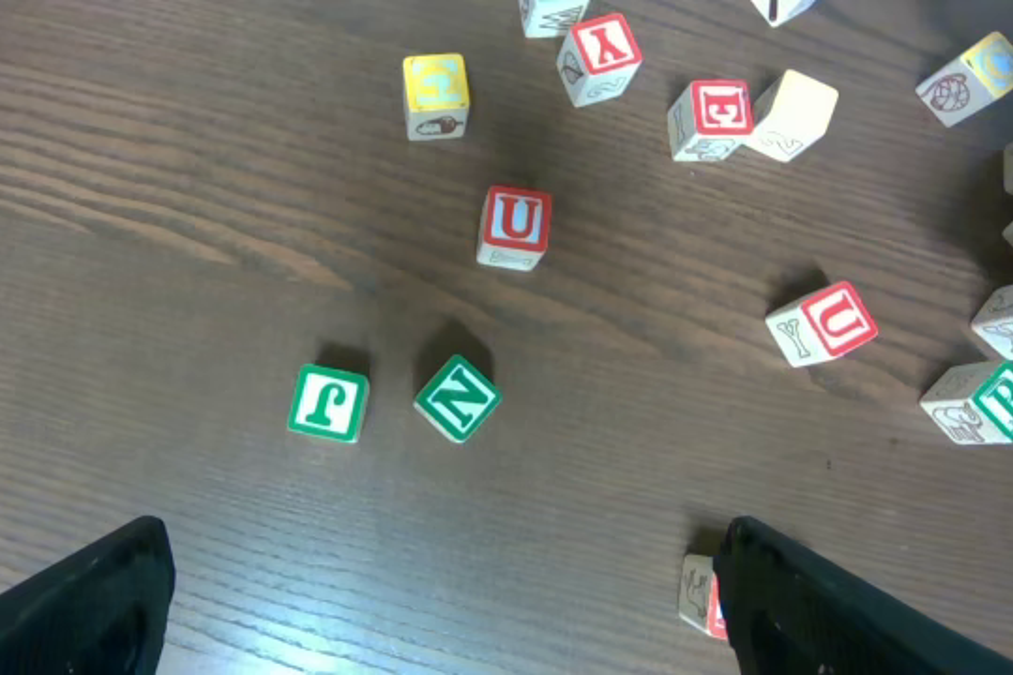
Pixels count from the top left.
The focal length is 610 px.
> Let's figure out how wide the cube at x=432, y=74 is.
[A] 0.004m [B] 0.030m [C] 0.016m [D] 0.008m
[B] 0.030m
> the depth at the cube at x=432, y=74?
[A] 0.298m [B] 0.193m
[A] 0.298m
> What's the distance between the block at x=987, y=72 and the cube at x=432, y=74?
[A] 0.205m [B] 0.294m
[B] 0.294m
